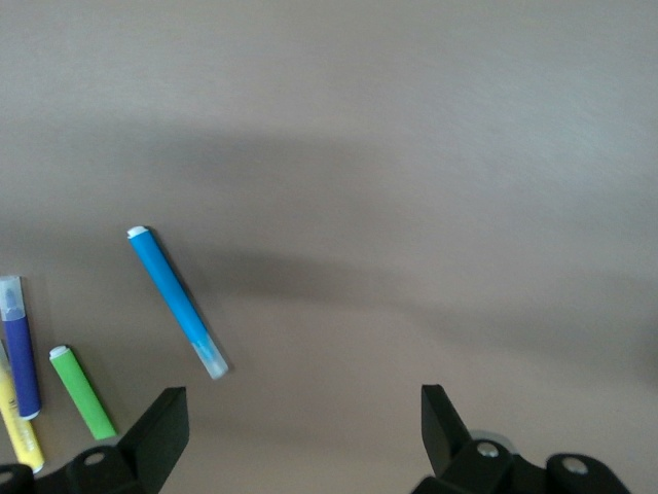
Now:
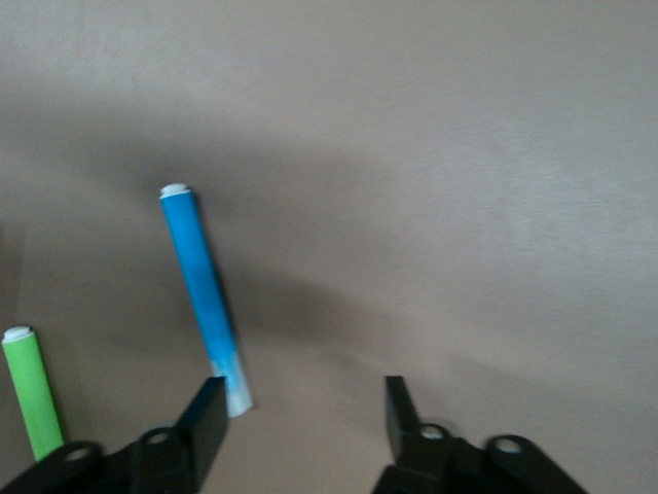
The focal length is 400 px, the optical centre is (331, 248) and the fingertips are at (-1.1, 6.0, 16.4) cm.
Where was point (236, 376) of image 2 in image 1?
[212, 349]
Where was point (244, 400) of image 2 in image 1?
[221, 365]
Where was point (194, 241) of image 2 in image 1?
[160, 263]
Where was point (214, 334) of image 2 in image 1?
[188, 325]
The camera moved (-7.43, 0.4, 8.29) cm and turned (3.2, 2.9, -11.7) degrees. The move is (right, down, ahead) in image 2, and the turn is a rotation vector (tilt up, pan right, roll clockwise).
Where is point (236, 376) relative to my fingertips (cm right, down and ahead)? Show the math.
Match in image 1: (212, 349)
Lens distortion: small
Corrected for the turn = (212, 349) rotated by (-3.2, -2.9, 11.7) degrees = (167, 346)
Shift in x = 167 - 236 = -69 px
Pixels from centre = 167 - 331 = -164 px
Depth = (focal length * move right - pixels from centre * move ahead) / shift = (400 * (-7.43) - (-164) * 8.29) / (-69) = (-2972 - (-1359.56)) / (-69) = -1612.44 / (-69) = 23.4 cm
Right of the camera = (x - centre x) * depth / focal length = (236 - 331) * 23.4 / 400 = -5.6 cm
Down from the camera = (y - centre y) * depth / focal length = (376 - 248) * 23.4 / 400 = 7.5 cm
Offset = (right, down, depth) - fingertips = (-5.6, 7.5, 23.4) - (-1.1, 6.0, 16.4) = (-4.5, 1.5, 7.0) cm
Between the fingers? no
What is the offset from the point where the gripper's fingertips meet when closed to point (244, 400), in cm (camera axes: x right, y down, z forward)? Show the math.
Match in image 1: (221, 365)
Lens distortion: small
Corrected for the turn = (221, 365) rotated by (-3.2, -2.9, 11.7) degrees = (172, 364)
Shift in x = 172 - 244 = -72 px
Pixels from centre = 172 - 331 = -159 px
Depth = (focal length * move right - pixels from centre * move ahead) / shift = (400 * (-7.43) - (-159) * 8.29) / (-72) = (-2972 - (-1318.11)) / (-72) = -1653.89 / (-72) = 23.0 cm
Right of the camera = (x - centre x) * depth / focal length = (244 - 331) * 23.0 / 400 = -5.0 cm
Down from the camera = (y - centre y) * depth / focal length = (400 - 248) * 23.0 / 400 = 8.7 cm
Offset = (right, down, depth) - fingertips = (-5.0, 8.7, 23.0) - (-1.1, 6.0, 16.4) = (-3.9, 2.7, 6.6) cm
Between the fingers? no
